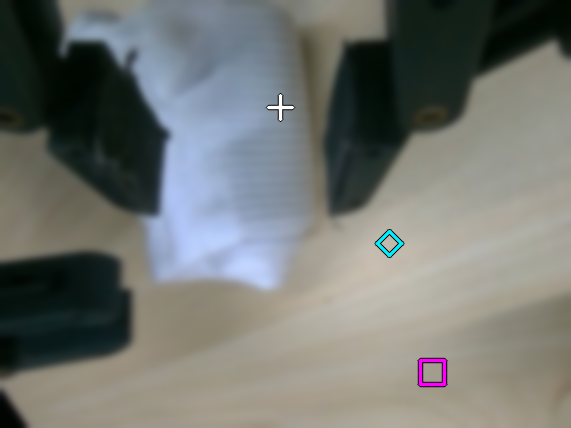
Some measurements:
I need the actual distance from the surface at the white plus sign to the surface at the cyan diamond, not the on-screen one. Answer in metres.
Close to 0.072 m.
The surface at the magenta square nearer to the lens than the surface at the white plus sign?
Nope.
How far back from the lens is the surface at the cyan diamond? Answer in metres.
Maybe 0.147 m.
